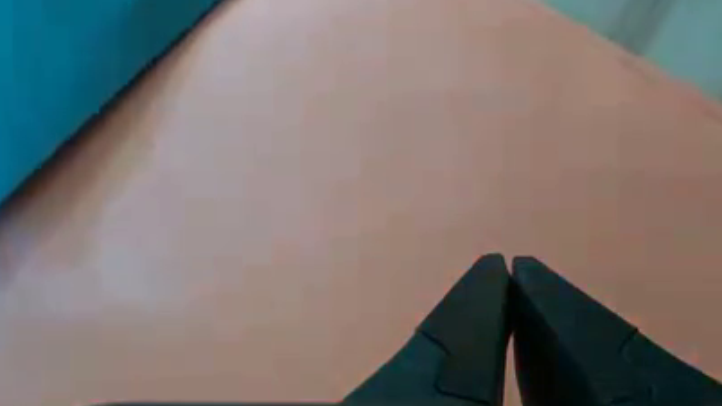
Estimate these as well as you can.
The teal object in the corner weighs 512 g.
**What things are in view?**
Dark gripper fingers, tan surface, teal object, pale green area

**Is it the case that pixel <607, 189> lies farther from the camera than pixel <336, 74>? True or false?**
false

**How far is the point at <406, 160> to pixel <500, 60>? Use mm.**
39 millimetres

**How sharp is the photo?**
Blurry and low in detail

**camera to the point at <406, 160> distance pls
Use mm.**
168 millimetres

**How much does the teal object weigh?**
512 g

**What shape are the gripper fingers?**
They taper towards blunt tips that nearly meet.

